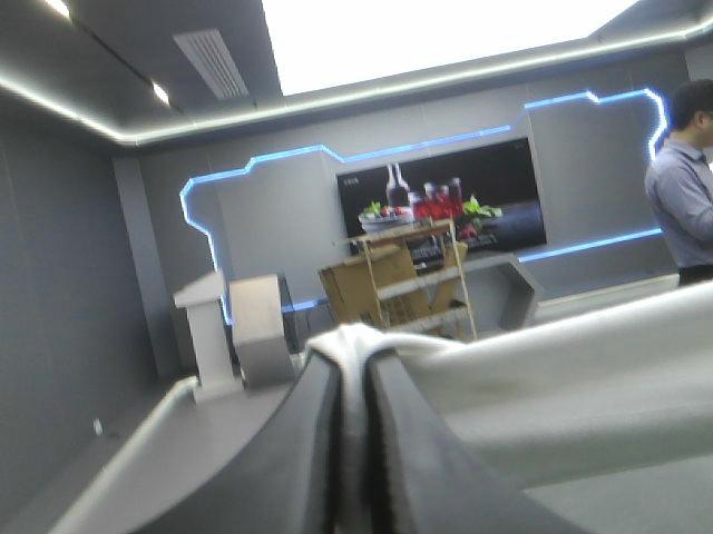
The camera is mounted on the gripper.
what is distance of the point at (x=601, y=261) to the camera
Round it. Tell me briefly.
5.0 metres, roughly.
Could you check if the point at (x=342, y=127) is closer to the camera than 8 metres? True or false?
true
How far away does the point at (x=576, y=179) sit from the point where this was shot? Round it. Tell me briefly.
5.2 metres from the camera.
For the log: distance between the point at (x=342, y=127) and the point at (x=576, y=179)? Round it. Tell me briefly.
Estimated: 2.3 metres.
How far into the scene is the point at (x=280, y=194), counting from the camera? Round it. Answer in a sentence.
The depth is 5.4 metres.
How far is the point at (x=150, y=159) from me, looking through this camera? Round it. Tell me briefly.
Depth: 5.6 metres.
